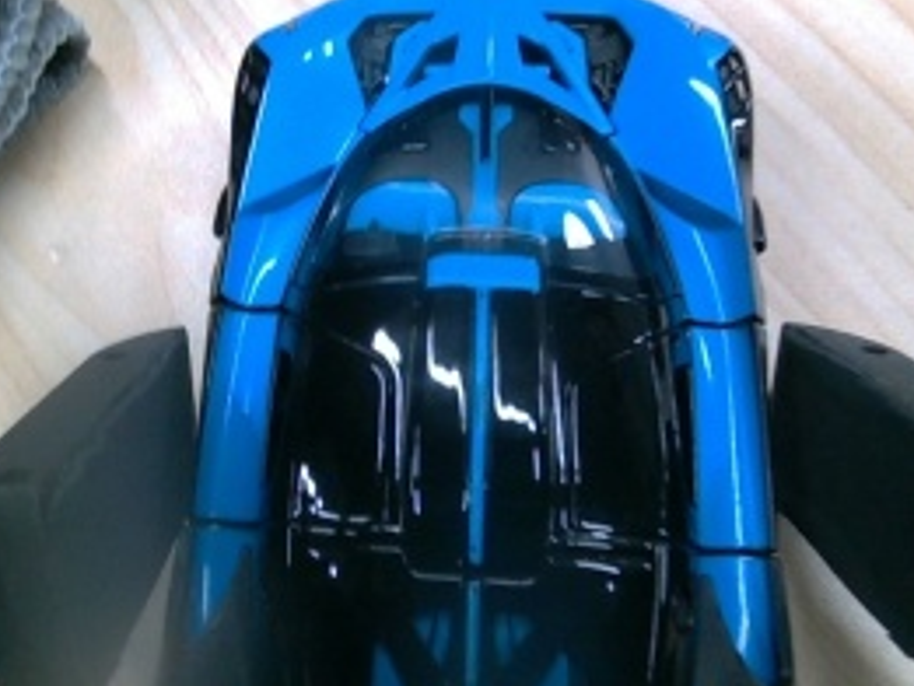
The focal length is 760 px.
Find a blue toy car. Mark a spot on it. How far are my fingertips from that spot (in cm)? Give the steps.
Where the fingertips would meet: at (472, 369), depth ≈ 11.2 cm
Blue toy car: at (478, 572), depth ≈ 6.3 cm
Forward = object depth - fingertip depth = 6.3 - 11.2 = -4.9 cm
Right of the fingertips ≈ -0.3 cm
Down from the fingertips ≈ 1.4 cm
Total distance = sqrt(forward^2 + right^2 + down^2) = sqrt((-4.9)^2 + (-0.3)^2 + 1.4^2) = 5.1 cm
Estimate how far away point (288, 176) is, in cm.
9.6
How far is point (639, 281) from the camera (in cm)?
8.4
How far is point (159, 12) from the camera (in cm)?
13.7
